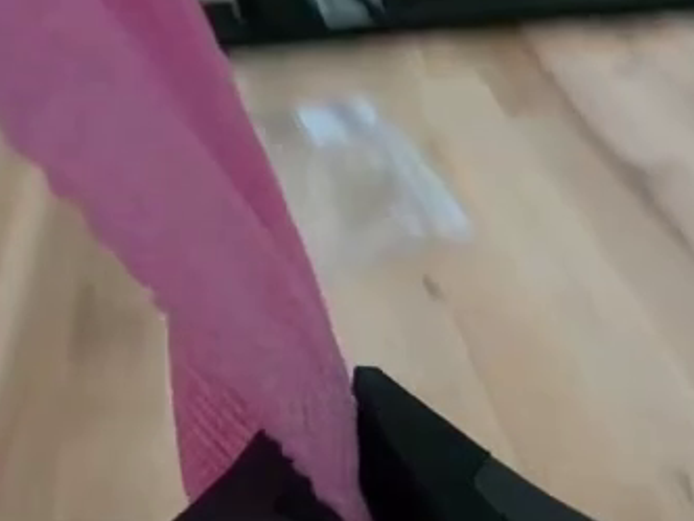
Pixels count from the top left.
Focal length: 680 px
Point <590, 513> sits 10 in from the camera.
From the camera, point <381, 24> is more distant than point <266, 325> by 17 in.
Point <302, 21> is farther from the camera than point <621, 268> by 7 in.
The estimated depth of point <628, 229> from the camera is 14 in.
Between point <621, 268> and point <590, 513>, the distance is 5 in.
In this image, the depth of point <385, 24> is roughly 21 in.
